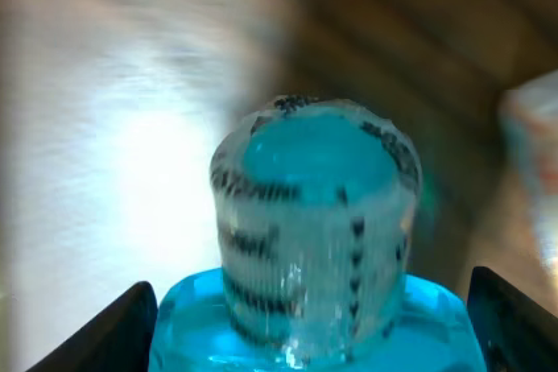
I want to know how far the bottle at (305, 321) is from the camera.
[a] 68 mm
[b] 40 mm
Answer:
a
